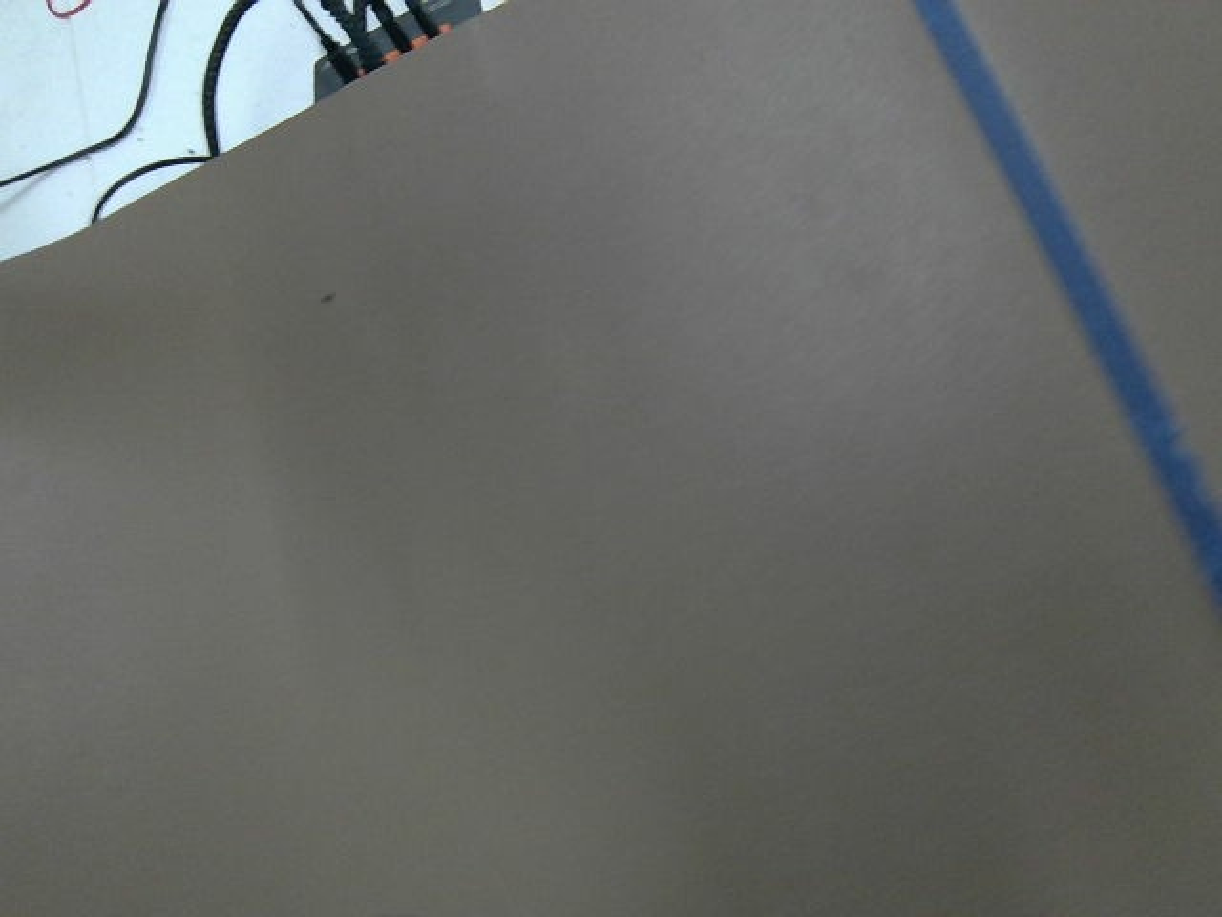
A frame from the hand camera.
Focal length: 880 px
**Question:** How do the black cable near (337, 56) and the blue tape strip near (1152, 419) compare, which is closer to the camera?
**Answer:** the blue tape strip

